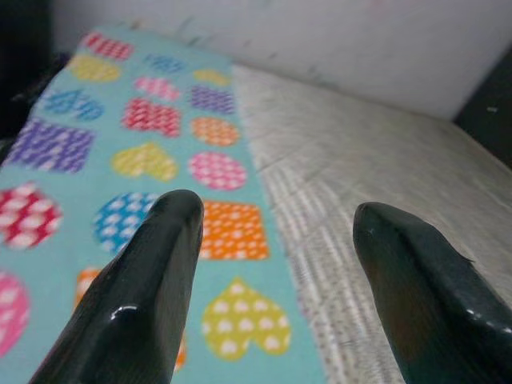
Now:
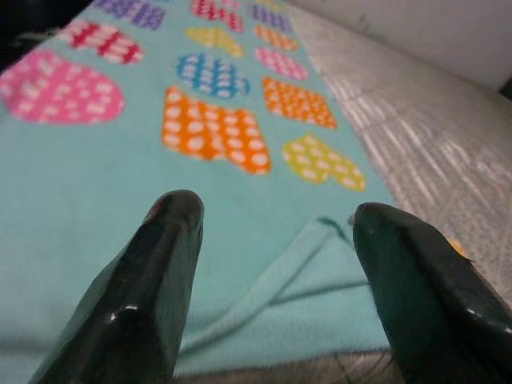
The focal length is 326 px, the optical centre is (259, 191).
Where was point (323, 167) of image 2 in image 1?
[246, 329]
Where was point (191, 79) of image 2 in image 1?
[111, 238]
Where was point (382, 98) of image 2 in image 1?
[326, 181]
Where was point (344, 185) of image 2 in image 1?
[266, 349]
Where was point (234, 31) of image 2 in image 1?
[168, 138]
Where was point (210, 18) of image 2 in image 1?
[143, 128]
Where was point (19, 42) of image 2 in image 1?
out of view
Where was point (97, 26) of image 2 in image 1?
[10, 193]
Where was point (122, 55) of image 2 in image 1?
[35, 231]
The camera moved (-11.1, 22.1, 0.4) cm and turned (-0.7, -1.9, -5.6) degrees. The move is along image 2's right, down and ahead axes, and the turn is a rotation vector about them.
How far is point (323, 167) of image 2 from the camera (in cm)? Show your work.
Match in image 1: (246, 329)
Lens distortion: small
Corrected for the turn = (246, 329) rotated by (0.7, 1.9, 5.6) degrees = (244, 323)
Shift in y = 323 - 167 = 156 px
Pixels from centre = 323 - 191 = 132 px
Depth = (focal length * move down - pixels from centre * move ahead) / shift = (326 * 22.1 - 132 * 0.4) / 156 = (7204.6 - 52.8) / 156 = 7151.8 / 156 = 45.8 cm
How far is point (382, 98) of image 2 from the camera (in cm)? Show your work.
Match in image 1: (326, 181)
Lens distortion: small
Corrected for the turn = (326, 181) rotated by (0.7, 1.9, 5.6) degrees = (338, 184)
Shift in y = 184 - 98 = 86 px
Pixels from centre = 184 - 191 = -7 px
Depth = (focal length * move down - pixels from centre * move ahead) / shift = (326 * 22.1 - (-7) * 0.4) / 86 = (7204.6 - (-2.8)) / 86 = 7207.4 / 86 = 83.8 cm
